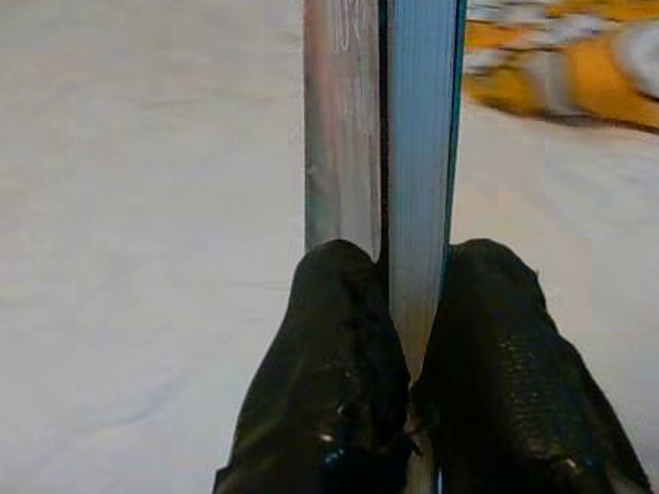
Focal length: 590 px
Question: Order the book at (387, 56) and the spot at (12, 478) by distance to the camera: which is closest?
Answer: The book at (387, 56).

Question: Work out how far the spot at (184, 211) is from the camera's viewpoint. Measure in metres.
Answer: ~0.498 m.

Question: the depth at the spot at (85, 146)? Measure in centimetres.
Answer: ~59.6 cm.

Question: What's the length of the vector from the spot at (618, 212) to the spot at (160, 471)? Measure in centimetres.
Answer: ~37.2 cm.

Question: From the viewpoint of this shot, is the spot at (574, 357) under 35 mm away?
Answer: No.

